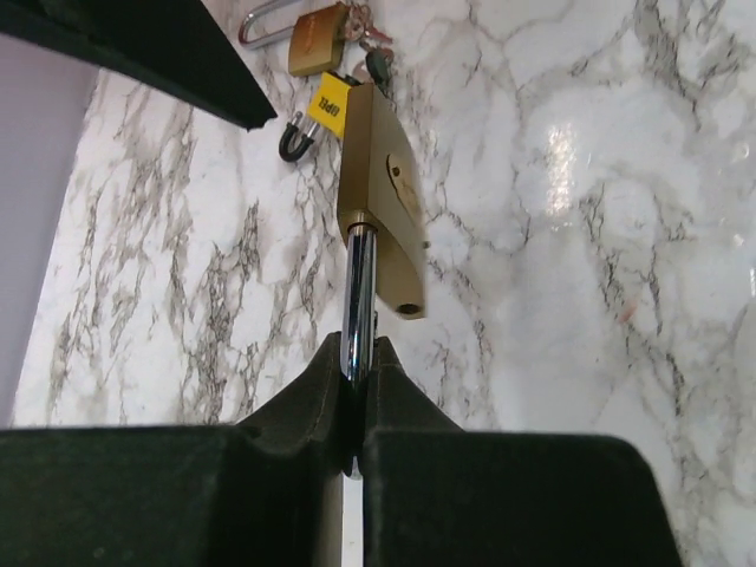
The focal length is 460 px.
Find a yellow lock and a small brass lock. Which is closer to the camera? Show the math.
Yellow lock: pixel (326, 109), depth ≈ 34.4 cm
Small brass lock: pixel (379, 183), depth ≈ 12.5 cm
Compare the depths: 12.5 < 34.4
Closer: small brass lock
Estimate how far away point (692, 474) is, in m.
0.219
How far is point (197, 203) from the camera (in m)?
0.435
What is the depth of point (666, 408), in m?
0.229
